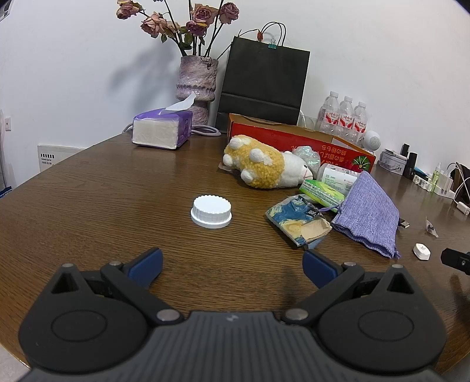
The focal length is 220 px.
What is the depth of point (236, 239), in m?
0.196
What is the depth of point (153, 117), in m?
0.388
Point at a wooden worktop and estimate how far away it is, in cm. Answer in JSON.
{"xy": [87, 191], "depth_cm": 22.4}
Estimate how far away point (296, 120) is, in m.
0.643
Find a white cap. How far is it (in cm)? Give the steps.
Location: (211, 212)
Edge pixels: (190, 210), (231, 213)
Size in the image = sqrt((231 - 190)^2 + (213 - 210)^2) = 41 px
Actual size: about 4.0 cm
Distance from the camera = focal length * actual size / size in the image = 220 * 4.0 / 41 = 21.5 cm
